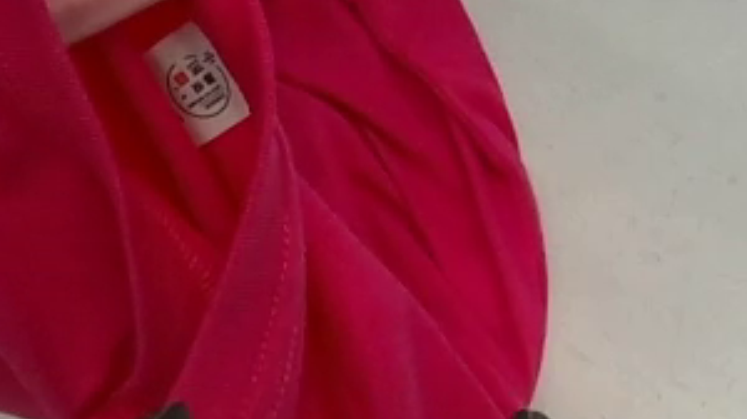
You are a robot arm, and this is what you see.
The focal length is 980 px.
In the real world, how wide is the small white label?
Approx. 0.013 m.
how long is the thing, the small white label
Approx. 0.022 m.
